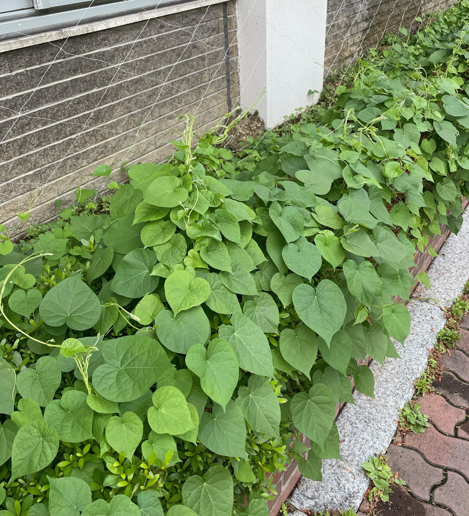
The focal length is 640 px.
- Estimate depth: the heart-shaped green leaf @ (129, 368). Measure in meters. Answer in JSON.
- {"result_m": 1.04}
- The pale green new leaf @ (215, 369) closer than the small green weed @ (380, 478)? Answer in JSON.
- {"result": true}
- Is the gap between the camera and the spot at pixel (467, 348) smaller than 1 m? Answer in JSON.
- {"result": false}
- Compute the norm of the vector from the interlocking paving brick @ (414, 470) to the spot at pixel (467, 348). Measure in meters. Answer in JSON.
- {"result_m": 0.49}
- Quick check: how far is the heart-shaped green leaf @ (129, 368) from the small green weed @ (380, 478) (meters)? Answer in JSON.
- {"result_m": 0.78}
